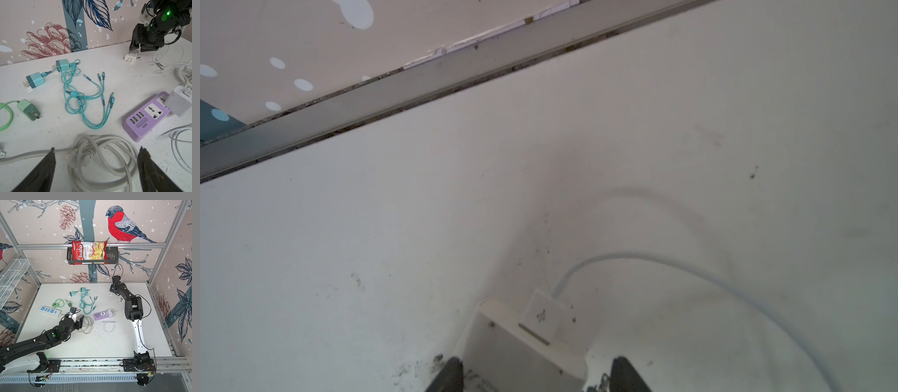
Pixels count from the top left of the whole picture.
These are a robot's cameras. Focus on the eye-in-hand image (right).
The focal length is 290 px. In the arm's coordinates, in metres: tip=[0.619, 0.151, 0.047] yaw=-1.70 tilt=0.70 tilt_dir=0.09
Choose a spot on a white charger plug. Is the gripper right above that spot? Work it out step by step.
White charger plug: at (519, 382)
Where the gripper would land: (536, 368)
Gap right in the picture ≈ -0.006 m
Gap up in the picture ≈ -0.005 m
Picture right, in the arm's axes = (cos(yaw), sin(yaw)) = (cos(-1.70), sin(-1.70)) = (-0.129, -0.992)
Picture up, in the arm's axes = (-sin(yaw), cos(yaw)) = (0.992, -0.129)
Move = gap right · picture right + gap up · picture up = -0.006 · (-0.129, -0.992) + (-0.005) · (0.992, -0.129) = (-0.004, 0.007) m
New position = tip + move = (0.619, 0.151) + (-0.004, 0.007) = (0.615, 0.158) m
Length of the move = √((-0.004)² + 0.007²) = 0.008 m
Lined up (within 0.02 m)? 0.008 < 0.02, so yes
